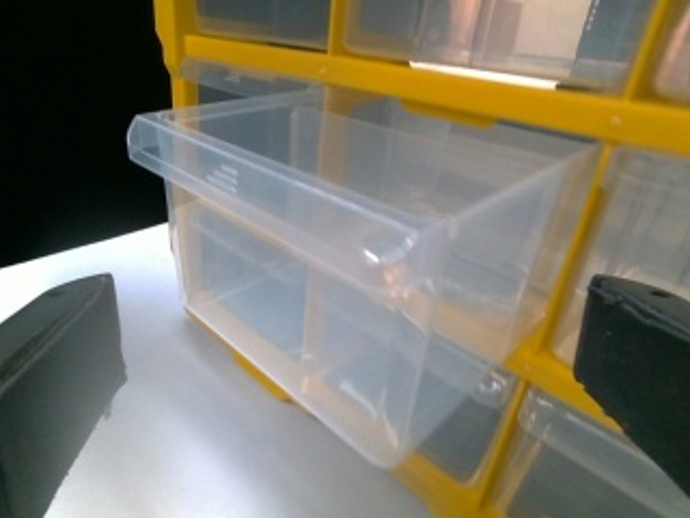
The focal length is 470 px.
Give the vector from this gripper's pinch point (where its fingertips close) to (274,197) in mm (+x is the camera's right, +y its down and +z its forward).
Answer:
(-16, -21, 1)

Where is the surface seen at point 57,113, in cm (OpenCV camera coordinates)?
(-46.1, -23.3, 70.9)

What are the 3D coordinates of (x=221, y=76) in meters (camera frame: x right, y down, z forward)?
(-0.070, -0.103, 0.259)

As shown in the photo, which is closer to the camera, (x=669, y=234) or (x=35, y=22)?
(x=669, y=234)

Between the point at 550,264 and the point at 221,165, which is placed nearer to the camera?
the point at 221,165

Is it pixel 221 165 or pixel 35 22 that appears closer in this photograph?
pixel 221 165

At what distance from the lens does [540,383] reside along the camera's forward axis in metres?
0.19

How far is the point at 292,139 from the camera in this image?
20.7 cm

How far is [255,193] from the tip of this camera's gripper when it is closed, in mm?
32

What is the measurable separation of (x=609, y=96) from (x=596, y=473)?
131 millimetres

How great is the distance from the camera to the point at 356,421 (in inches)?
5.56

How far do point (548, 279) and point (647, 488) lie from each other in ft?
0.26

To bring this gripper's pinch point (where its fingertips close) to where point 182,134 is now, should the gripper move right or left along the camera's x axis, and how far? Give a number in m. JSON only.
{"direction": "left", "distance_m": 0.049}

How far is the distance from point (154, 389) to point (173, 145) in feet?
0.72

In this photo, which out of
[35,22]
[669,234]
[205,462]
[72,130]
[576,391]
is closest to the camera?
[669,234]

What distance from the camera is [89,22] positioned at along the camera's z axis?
70.7cm

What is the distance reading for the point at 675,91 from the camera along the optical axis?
146 mm

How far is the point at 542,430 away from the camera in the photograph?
0.19m

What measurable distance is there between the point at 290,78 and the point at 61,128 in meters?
0.67

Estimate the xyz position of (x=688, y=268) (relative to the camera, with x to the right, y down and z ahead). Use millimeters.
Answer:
(106, 3, 153)

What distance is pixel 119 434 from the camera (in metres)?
0.27

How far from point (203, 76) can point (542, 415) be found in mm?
245

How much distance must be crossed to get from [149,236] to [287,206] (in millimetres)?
435

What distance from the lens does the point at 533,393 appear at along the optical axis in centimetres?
19.2

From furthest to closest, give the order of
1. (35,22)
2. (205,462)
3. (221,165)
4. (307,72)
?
(35,22)
(205,462)
(307,72)
(221,165)

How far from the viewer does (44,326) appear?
0.07 meters

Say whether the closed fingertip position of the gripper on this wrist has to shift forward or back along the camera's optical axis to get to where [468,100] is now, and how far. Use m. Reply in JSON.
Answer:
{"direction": "forward", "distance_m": 0.062}
